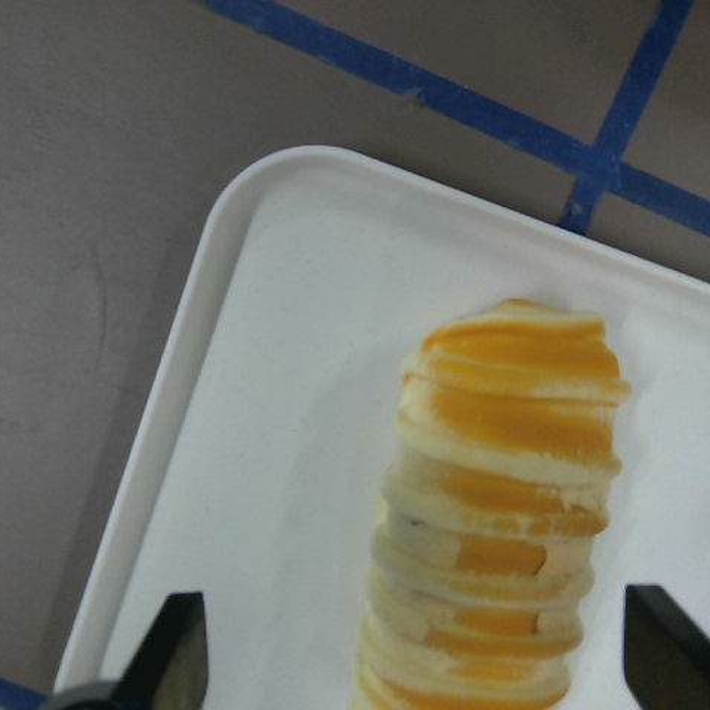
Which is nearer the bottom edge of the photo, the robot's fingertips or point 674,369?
The robot's fingertips.
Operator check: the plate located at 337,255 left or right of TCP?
Left.
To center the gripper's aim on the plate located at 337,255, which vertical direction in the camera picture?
Up.
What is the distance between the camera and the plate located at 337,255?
21.3cm.
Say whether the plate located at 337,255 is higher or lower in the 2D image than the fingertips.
Higher.
